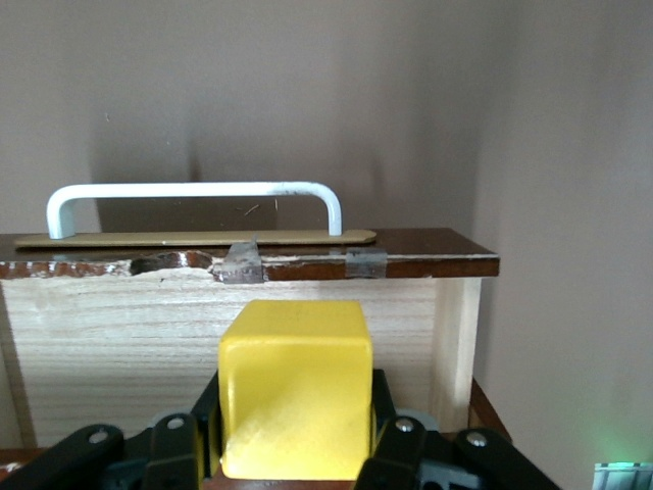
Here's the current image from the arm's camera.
In this picture, how far from the camera is the spot at (81,255)? Tell me briefly.
Around 0.20 m.
I need to know if the spot at (61,348) is closer than 0.4 m to the camera. Answer yes or no.
Yes
Work out how much farther the spot at (589,141) lies from the camera than the spot at (168,434) does. Tell me briefly.
0.25 m farther.
Estimate the camera's range to the spot at (240,240). Tell me briefly.
0.21 m, roughly.
How far does the camera sit from the spot at (235,345)? Answer in a sentence.
It's 0.12 m away.
How far are the spot at (589,141) and the spot at (81,255) from each other? Answer in a sentence.
It's about 0.42 m.
How far from the camera would you say the spot at (157,32) is? Tell me briefly.
Roughly 0.33 m from the viewpoint.
